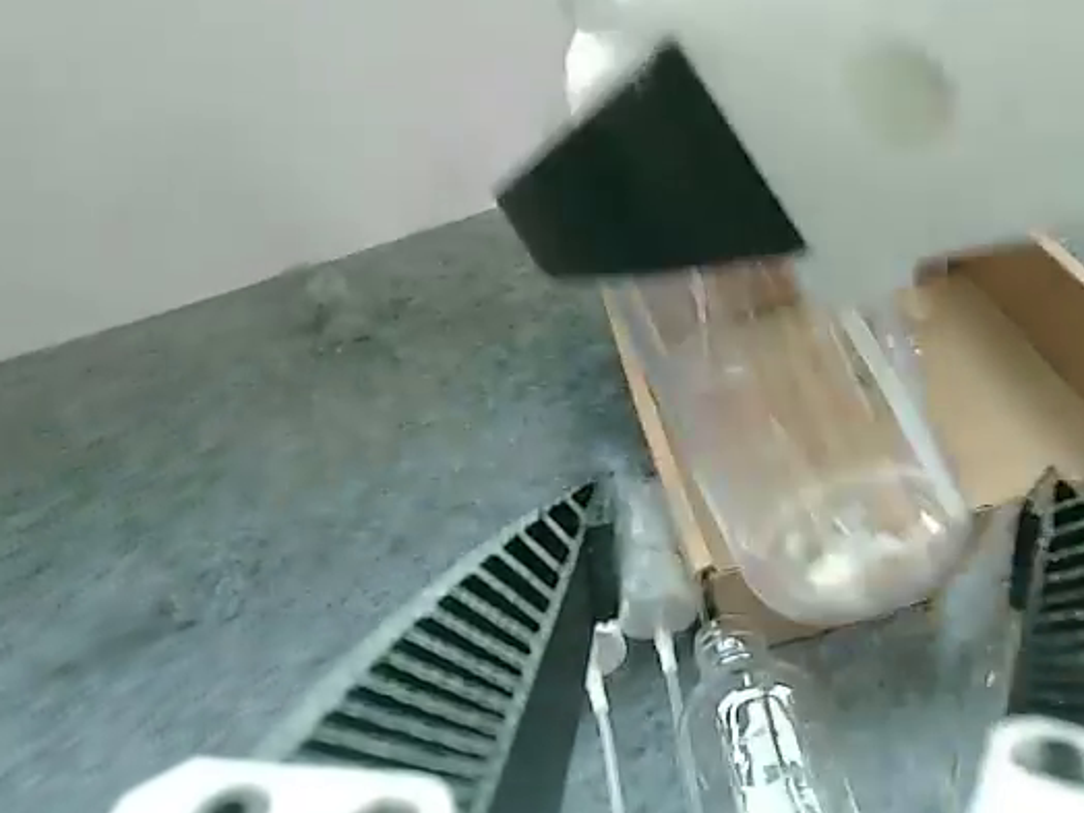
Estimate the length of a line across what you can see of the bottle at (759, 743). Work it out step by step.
True size ≈ 4.0 cm
Opposite edges: (681, 759), (829, 729)
Size in pixels = √((829 − 681)² + (759 − 729)²) = 151 px
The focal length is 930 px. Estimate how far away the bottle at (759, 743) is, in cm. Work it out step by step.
Depth = focal length × true size / size in pixels = 930 × 4.0 / 151 = 24.6 cm
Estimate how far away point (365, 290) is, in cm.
44.1
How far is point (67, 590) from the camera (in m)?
0.32
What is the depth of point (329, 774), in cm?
7.6
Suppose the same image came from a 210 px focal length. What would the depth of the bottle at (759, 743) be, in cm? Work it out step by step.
Depth = focal length × true size / size in pixels = 210 × 4.0 / 151 = 5.6 cm
